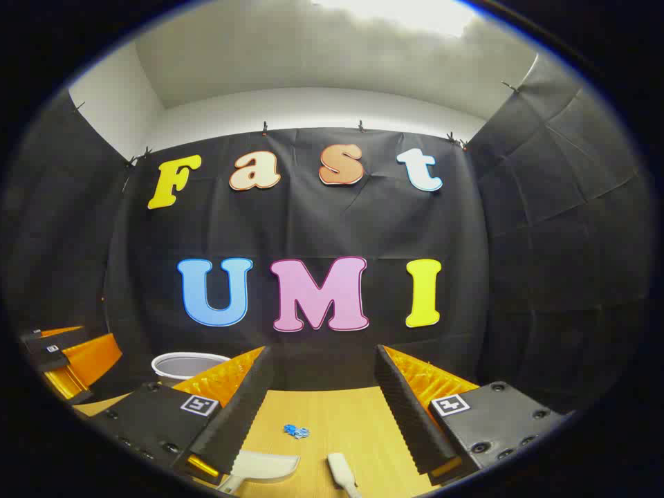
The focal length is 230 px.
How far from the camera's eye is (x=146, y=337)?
615mm

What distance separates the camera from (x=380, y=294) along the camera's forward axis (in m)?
0.72

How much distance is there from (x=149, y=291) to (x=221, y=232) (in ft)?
1.42

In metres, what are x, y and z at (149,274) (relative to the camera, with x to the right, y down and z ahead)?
(-0.734, 0.114, 0.661)

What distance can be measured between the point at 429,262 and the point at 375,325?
32.1 centimetres

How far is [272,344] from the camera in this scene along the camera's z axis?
0.66 meters

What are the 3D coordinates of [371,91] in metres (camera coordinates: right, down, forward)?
(0.409, -1.705, 1.581)

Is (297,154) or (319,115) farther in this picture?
(319,115)

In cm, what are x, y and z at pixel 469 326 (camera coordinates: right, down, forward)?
(57.9, 35.8, 73.7)

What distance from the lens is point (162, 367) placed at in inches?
13.78

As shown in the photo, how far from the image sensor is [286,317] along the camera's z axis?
2.215ft

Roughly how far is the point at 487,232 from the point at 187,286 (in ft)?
4.07

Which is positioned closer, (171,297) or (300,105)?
(171,297)

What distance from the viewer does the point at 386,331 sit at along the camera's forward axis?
2.311ft

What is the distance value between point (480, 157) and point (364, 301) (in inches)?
38.48

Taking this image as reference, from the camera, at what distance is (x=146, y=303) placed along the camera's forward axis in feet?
2.10

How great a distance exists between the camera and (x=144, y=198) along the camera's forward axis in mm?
717

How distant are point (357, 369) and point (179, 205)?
0.99m

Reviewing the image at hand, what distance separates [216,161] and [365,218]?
0.68 m

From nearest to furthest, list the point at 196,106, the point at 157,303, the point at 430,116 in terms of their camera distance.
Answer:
the point at 157,303, the point at 196,106, the point at 430,116

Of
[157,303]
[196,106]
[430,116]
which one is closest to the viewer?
[157,303]

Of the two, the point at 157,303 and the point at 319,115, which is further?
the point at 319,115

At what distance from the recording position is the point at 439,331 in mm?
723
